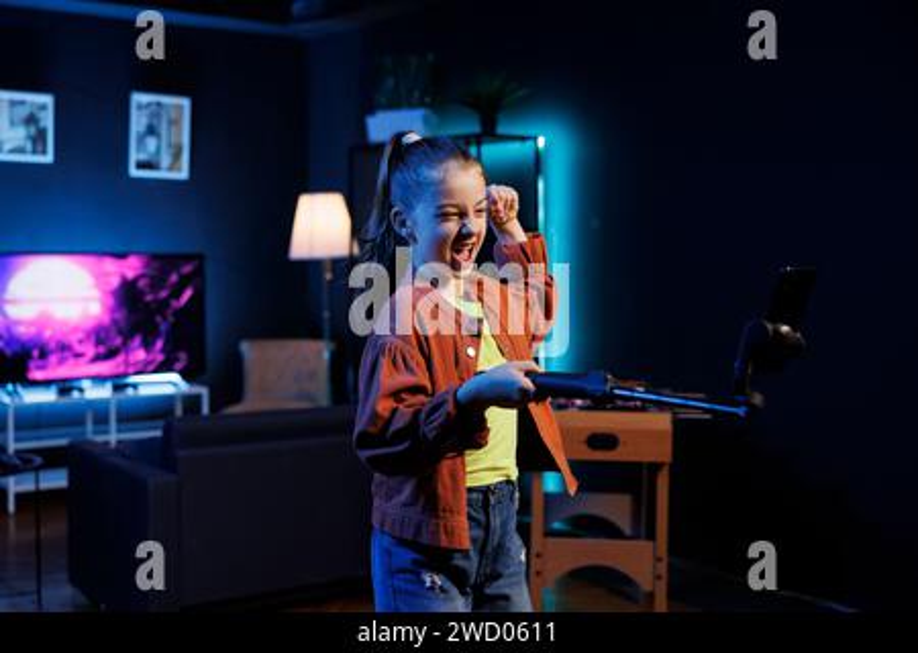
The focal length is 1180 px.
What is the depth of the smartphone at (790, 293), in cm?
133.5
